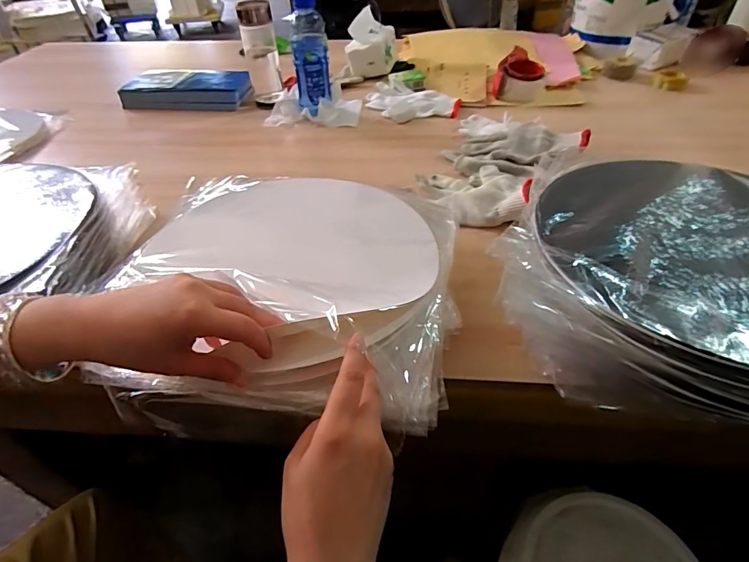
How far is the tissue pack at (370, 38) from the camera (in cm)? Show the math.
Edges: (367, 7), (367, 78)
Physical size ≈ 17.4 cm
Size in pixels = 78 − 7 = 71 px
Focal length ≈ 420 px
Distance = focal length × physical size / size in pixels = 420 × 17.4 / 71 = 102.9 cm
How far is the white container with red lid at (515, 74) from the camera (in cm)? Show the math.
Edges: (518, 46), (518, 103)
Physical size ≈ 12.5 cm
Size in pixels = 103 − 46 = 57 px
Distance = focal length × physical size / size in pixels = 420 × 12.5 / 57 = 92.1 cm
